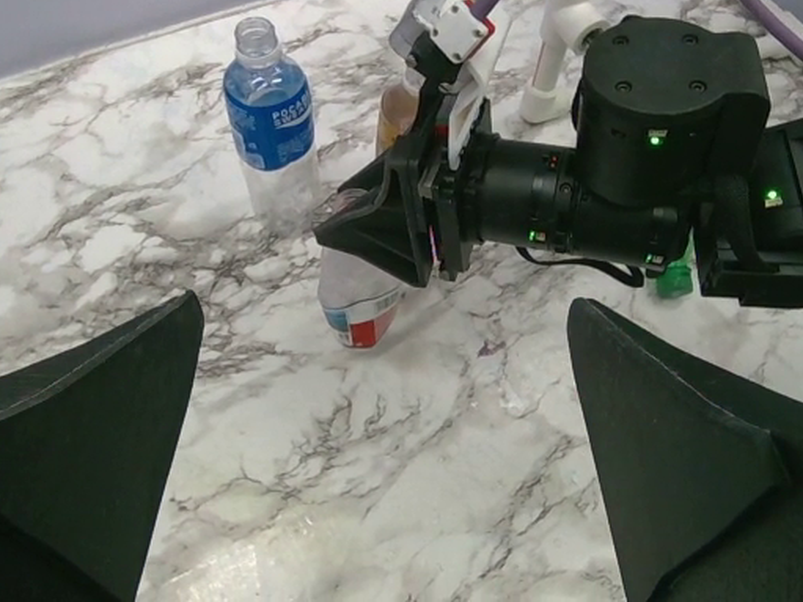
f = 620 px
[INFO] TCP to the blue-labelled bottle at (x=269, y=99) along tool axis: 27.1 centimetres
[INFO] the blue-labelled bottle at (x=269, y=99) L-R distance from jaws: 9.4 centimetres left
